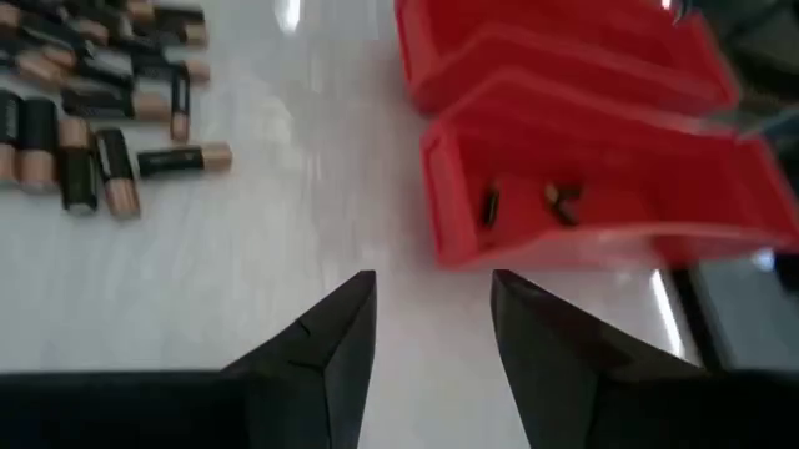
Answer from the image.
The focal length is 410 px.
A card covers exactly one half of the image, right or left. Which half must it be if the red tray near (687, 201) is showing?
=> Left.
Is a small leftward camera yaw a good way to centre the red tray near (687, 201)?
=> No.
